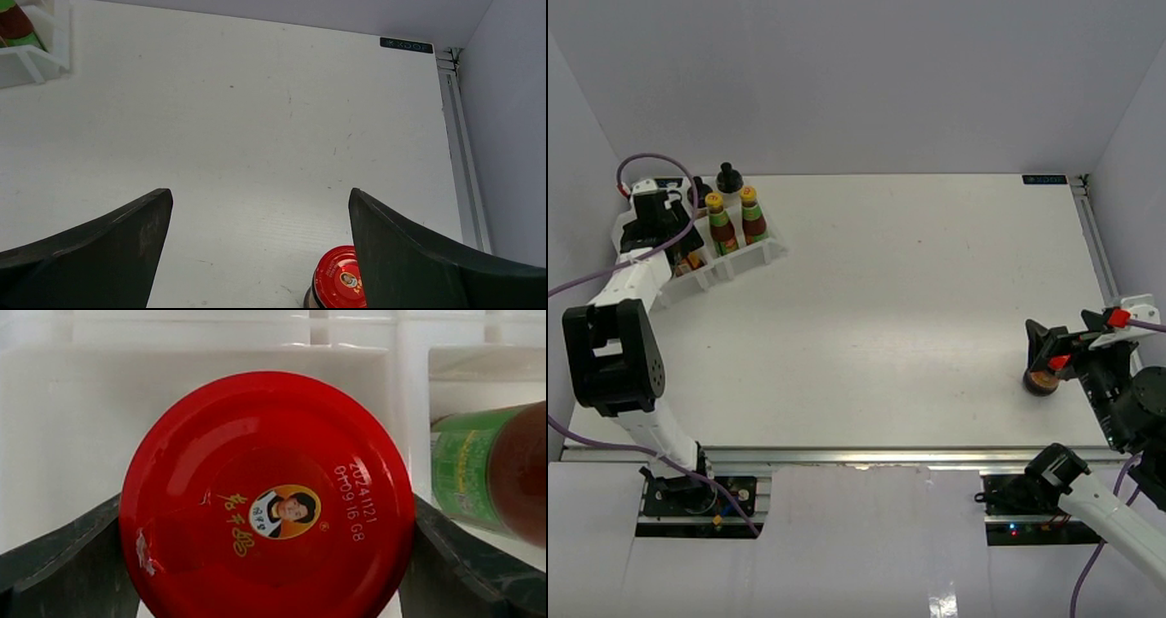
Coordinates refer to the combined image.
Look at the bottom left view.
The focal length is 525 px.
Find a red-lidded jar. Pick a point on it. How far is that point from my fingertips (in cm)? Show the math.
Where the fingertips would meet: at (270, 502), depth ≈ 14.9 cm
Red-lidded jar: at (262, 498), depth ≈ 11.6 cm
Ahead = object depth - fingertip depth = 11.6 - 14.9 = -3.3 cm
Right of the fingertips ≈ -0.1 cm
Down from the fingertips ≈ -0.4 cm
Straight-line distance = √(ahead² + right² + down²) = √((-3.3)² + (-0.1)² + (-0.4)²) = 3.3 cm
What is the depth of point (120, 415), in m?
0.250
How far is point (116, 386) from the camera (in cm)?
24.6
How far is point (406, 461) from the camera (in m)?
0.186
